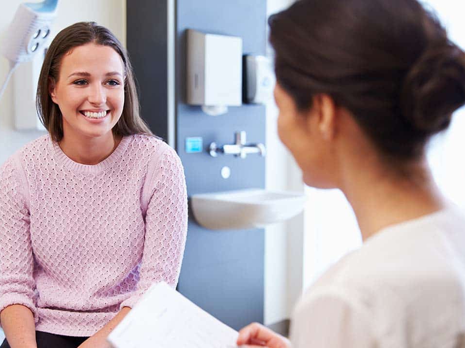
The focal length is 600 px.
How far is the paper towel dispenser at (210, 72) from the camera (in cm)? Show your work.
Opposite edges: (214, 34), (214, 115)
Physical size ≈ 33.9 cm
Size in pixels = 115 − 34 = 81 px
Depth = focal length × physical size / size in pixels = 600 × 33.9 / 81 = 251.1 cm
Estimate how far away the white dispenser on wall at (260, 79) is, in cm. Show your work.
Opposite edges: (258, 55), (259, 104)
Physical size ≈ 22.1 cm
Size in pixels = √((259 − 258)² + (104 − 55)²) = 49 px
Depth = focal length × physical size / size in pixels = 600 × 22.1 / 49 = 270.6 cm
